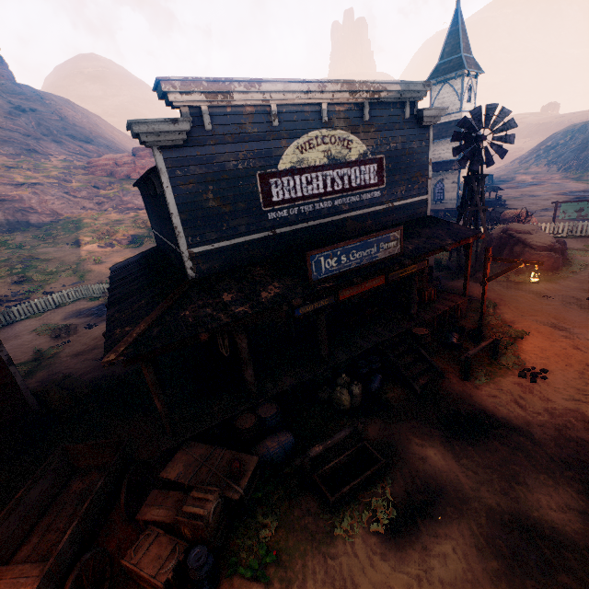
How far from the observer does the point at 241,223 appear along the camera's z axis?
28.0 ft

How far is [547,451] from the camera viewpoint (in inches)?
266

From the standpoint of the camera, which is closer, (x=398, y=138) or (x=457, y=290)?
(x=398, y=138)

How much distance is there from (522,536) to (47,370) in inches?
678

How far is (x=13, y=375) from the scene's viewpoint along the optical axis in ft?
27.7

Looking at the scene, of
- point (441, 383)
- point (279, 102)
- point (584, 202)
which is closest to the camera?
point (279, 102)

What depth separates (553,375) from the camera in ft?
29.1

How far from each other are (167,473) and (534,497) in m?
7.69

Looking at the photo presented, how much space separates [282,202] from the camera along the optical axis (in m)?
9.02

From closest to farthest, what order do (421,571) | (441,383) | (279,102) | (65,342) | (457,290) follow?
1. (421,571)
2. (279,102)
3. (441,383)
4. (457,290)
5. (65,342)

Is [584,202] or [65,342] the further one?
[584,202]

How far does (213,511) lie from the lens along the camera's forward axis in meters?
5.64

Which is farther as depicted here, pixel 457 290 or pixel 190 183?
pixel 457 290

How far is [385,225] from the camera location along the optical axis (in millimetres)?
11391

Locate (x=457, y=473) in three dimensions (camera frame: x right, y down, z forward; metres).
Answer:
(3.64, 3.99, 6.56)

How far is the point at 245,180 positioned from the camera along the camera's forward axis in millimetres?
8281

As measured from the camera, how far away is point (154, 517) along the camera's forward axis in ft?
19.3

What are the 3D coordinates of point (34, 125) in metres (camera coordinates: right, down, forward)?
(-47.56, -30.89, 53.88)

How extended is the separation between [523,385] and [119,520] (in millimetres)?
11158

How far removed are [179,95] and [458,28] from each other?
3440 cm

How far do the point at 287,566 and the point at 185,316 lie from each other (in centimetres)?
530

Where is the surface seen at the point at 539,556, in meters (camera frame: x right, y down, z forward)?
(4.23, 4.51, 5.08)

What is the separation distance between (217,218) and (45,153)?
62.0 m
